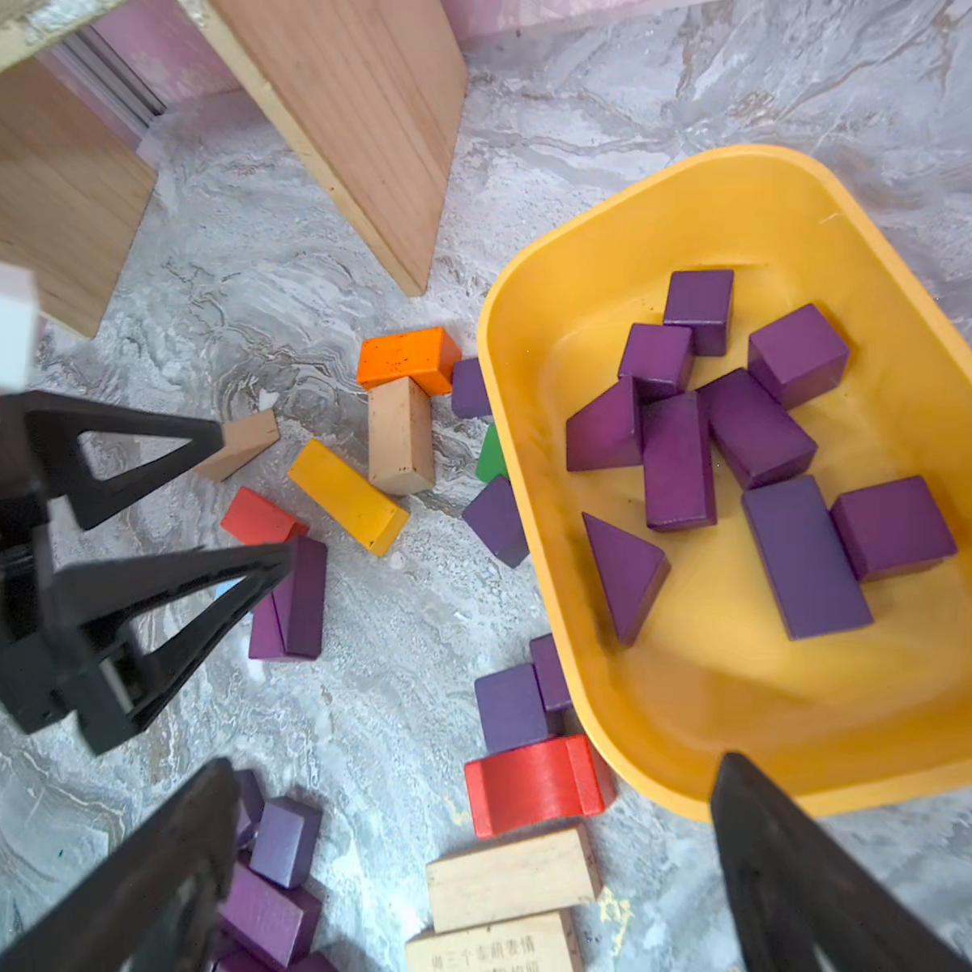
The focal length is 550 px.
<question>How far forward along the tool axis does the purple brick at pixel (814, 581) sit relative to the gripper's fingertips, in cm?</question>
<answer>12.0 cm</answer>
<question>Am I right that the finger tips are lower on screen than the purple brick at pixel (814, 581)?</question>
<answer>Yes</answer>
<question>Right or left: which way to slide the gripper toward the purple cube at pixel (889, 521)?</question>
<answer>Right</answer>
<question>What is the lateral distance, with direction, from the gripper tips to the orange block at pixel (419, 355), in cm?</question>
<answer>3.1 cm left</answer>
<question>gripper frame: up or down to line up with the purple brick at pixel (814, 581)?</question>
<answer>Down</answer>
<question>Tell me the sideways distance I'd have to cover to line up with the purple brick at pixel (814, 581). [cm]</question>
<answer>14.0 cm right</answer>
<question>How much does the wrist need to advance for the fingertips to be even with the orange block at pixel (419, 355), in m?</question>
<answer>0.265 m</answer>
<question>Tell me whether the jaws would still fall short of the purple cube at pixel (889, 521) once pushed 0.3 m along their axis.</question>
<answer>No</answer>
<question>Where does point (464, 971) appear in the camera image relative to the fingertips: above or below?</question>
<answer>Below</answer>
